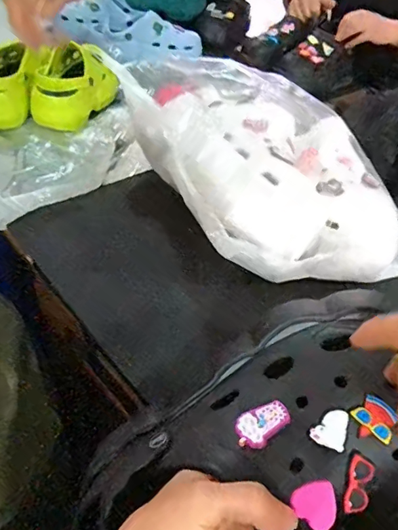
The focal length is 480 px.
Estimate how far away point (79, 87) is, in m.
0.86
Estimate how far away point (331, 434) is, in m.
0.28
